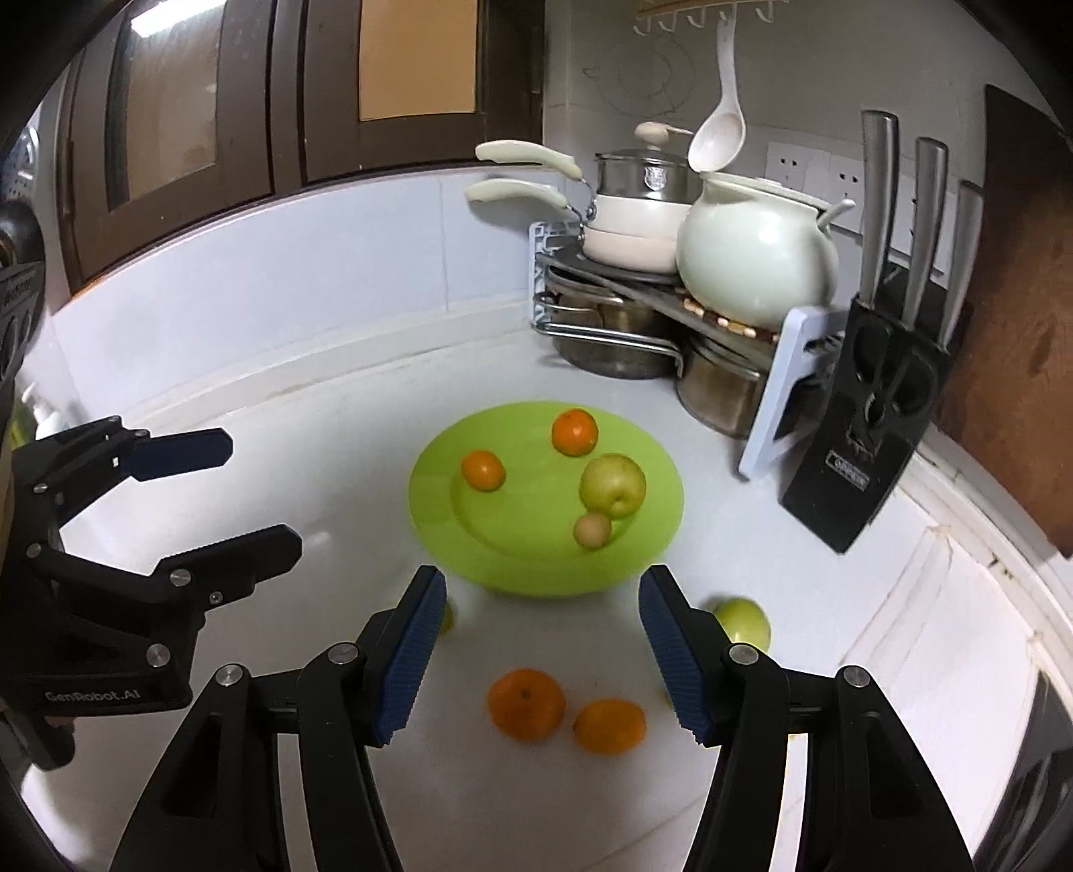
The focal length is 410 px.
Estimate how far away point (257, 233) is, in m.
0.35
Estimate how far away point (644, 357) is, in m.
0.47
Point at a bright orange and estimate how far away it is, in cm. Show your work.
Position in the image: (575, 431)
Endpoints: (575, 408), (575, 456)
Size in the image = 456 − 408 = 48 px
Actual size ≈ 4.2 cm
Depth = focal length × actual size / size in the image = 410 × 4.2 / 48 = 35.9 cm
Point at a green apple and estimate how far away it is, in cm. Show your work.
Position in the image: (612, 488)
Endpoints: (582, 474), (644, 497)
Size in the image = √((644 − 582)² + (497 − 474)²) = 66 px
Actual size ≈ 4.9 cm
Depth = focal length × actual size / size in the image = 410 × 4.9 / 66 = 30.4 cm
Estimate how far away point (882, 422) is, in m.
0.22
